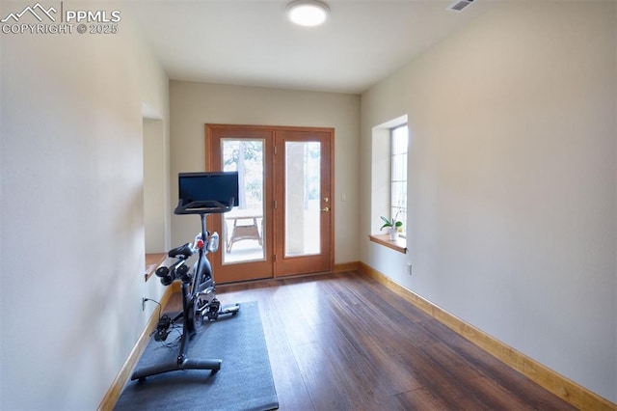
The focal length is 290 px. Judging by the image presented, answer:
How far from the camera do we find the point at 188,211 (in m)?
2.21

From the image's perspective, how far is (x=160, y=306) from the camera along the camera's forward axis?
2.94 m

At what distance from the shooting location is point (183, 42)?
8.68 feet

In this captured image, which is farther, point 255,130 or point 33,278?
point 255,130

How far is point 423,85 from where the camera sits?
2916 millimetres

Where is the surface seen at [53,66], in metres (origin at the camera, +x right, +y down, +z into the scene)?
(-1.08, -0.59, 1.22)

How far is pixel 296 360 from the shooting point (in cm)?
219

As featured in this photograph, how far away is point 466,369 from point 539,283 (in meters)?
0.78

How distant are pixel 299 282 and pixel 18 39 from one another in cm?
341

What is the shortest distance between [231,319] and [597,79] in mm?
3219

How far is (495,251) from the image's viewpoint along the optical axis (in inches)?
86.9

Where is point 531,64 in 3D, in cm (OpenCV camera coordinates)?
(148, -94, 191)

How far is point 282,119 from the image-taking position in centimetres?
392

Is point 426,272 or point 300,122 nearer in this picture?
point 426,272

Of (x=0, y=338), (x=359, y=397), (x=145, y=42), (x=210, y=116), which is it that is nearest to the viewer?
(x=0, y=338)

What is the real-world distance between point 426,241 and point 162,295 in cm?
287

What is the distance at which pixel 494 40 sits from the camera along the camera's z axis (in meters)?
2.15

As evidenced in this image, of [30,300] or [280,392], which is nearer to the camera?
[30,300]

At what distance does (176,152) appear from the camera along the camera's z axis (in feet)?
11.7

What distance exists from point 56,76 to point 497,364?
10.3 ft

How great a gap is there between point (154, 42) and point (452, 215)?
10.3 ft

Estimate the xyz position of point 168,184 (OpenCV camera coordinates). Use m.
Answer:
(-1.67, -0.25, 3.44)

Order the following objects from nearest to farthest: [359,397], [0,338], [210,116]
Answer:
1. [0,338]
2. [359,397]
3. [210,116]
